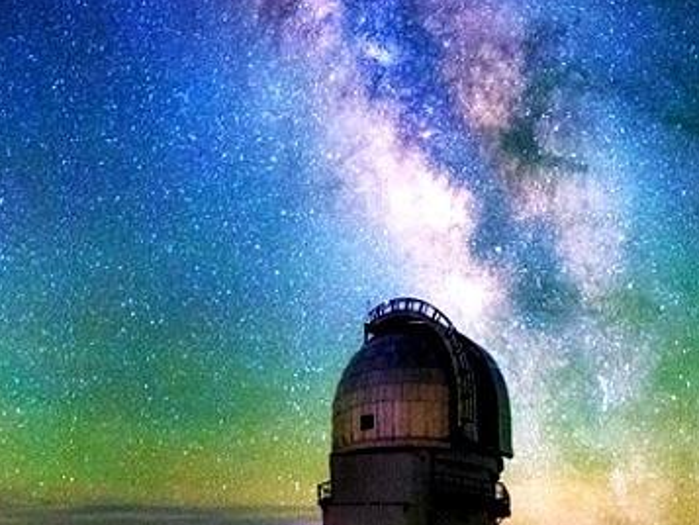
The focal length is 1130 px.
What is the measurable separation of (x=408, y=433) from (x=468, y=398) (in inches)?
107

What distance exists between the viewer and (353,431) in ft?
141

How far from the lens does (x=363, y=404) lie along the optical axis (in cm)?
4284

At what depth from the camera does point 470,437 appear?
42261mm

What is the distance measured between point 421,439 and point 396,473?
1.53 metres

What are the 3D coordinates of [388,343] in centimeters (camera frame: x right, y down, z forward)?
(150, 317, 4389)

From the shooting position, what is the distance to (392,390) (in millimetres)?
42059

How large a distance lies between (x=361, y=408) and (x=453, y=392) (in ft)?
11.8

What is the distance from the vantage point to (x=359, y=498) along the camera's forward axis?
137ft

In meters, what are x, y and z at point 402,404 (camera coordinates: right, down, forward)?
(1.93, 5.25, 41.76)

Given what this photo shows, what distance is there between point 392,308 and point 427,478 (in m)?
7.82

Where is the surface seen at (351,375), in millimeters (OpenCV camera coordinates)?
(68, 4432, 44274)

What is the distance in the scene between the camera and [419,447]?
41292 mm

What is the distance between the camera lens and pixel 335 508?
137 feet

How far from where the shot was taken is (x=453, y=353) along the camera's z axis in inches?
1682

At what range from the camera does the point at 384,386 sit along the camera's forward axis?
42292 millimetres
